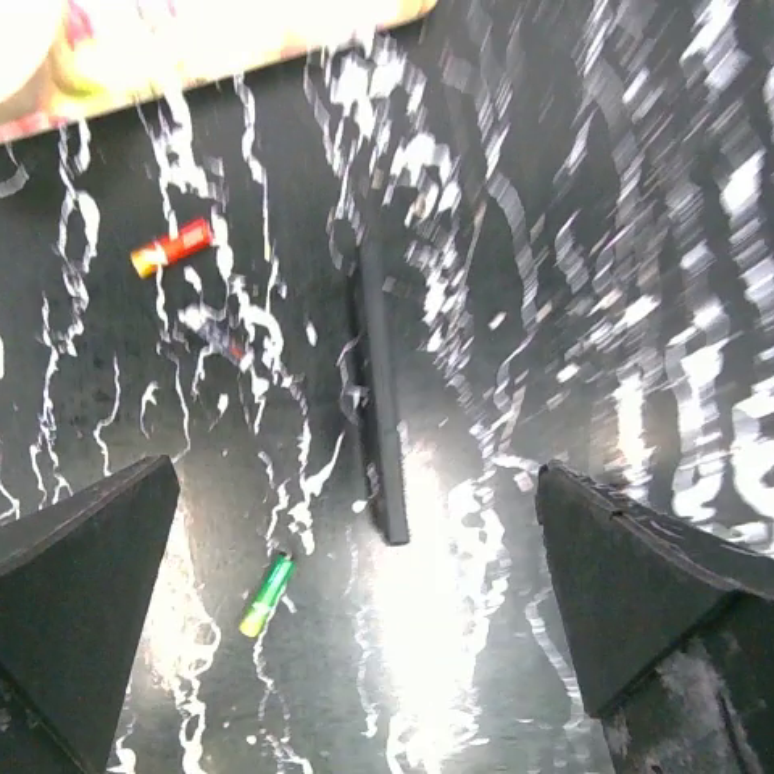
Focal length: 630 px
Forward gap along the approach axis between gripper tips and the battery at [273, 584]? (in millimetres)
The fingertips would draw level with the battery at [273, 584] after a forward move of 51mm.
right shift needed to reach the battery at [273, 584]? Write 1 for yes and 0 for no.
0
